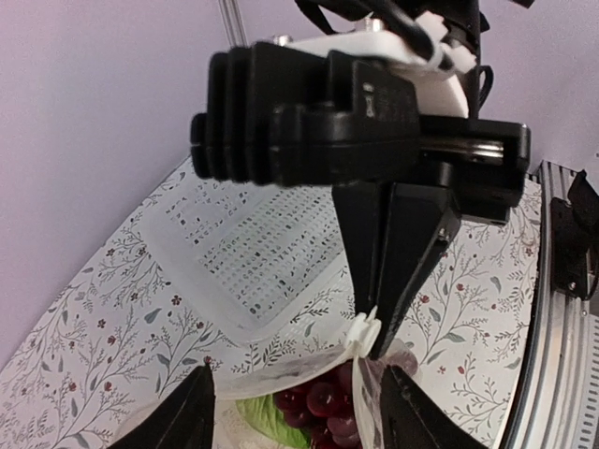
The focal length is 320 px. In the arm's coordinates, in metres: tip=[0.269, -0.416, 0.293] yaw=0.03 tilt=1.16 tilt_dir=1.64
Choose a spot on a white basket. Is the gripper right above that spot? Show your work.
White basket: at (240, 248)
Going straight down, the gripper lands at: (325, 429)
Error right in the picture ≈ -0.121 m
Error up in the picture ≈ 0.267 m
Picture right, in the arm's axes = (cos(yaw), sin(yaw)) = (cos(0.03), sin(0.03)) = (1.000, 0.030)
Picture up, in the arm's axes = (-sin(yaw), cos(yaw)) = (-0.030, 1.000)
Move = error right * picture right + error up * picture up = -0.121 * (1.000, 0.030) + 0.267 * (-0.030, 1.000) = (-0.129, 0.263) m
Goal = tip + move = (0.269, -0.416) + (-0.129, 0.263) = (0.140, -0.153) m
Length of the move = sqrt((-0.129)^2 + 0.263^2) = 0.293 m
Lined up (within 0.02 m)? 0.293 >= 0.02, so no
